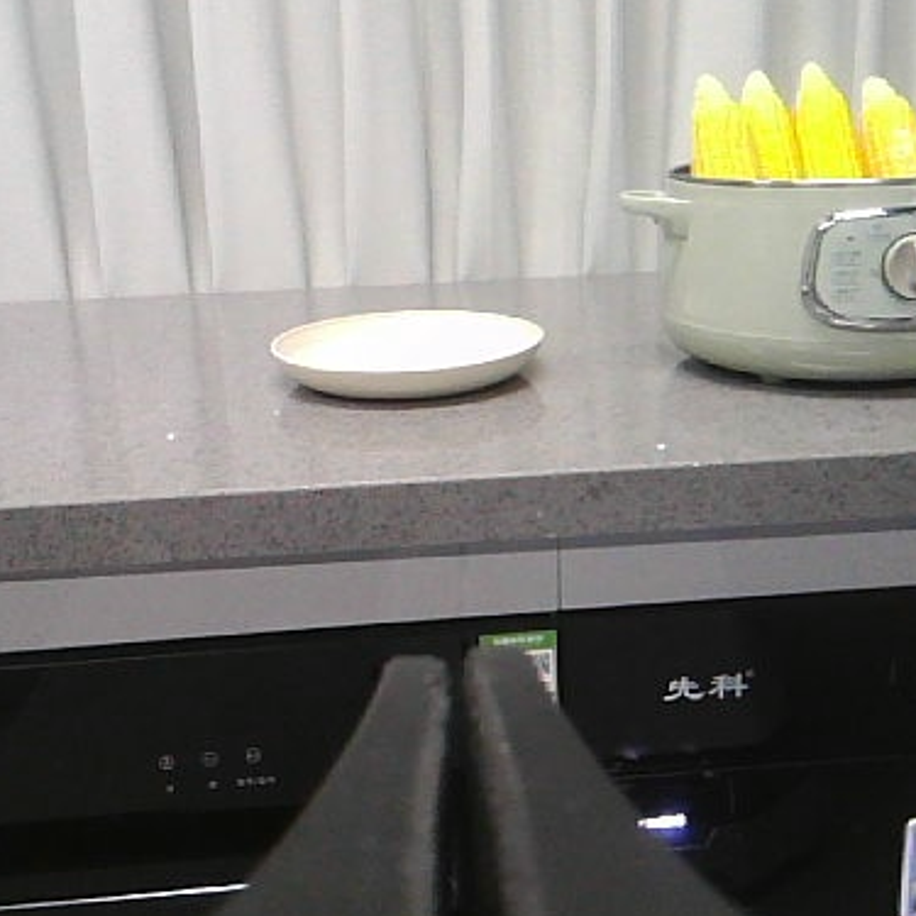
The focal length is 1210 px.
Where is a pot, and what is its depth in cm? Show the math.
Location: (797, 279)
Opposite edges: (843, 182), (854, 380)
Size in the image = √((854 - 843)² + (380 - 182)²) = 198 px
Real size ≈ 12.3 cm
Distance from the camera = focal length · real size / size in the image = 1210 · 12.3 / 198 = 75.2 cm
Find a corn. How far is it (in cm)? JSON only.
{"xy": [900, 150], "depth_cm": 87.6}
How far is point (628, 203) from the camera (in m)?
0.840
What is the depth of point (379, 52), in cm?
119.5
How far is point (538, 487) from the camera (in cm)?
66.5
